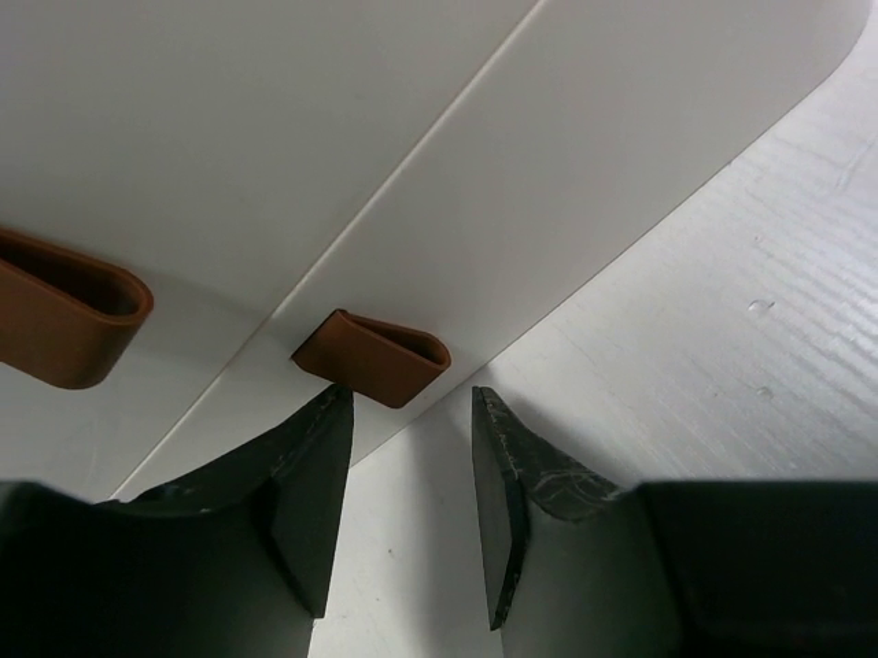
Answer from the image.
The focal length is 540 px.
Lining my fingers up with the brown knob at (74, 309) takes a sideways move of 4.7 centimeters left.
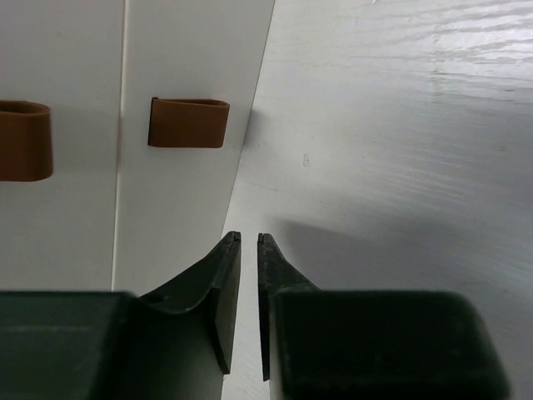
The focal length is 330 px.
Lining my fingers up with the brown knob at (25, 120) takes a sideways move of 5.6 centimeters left.
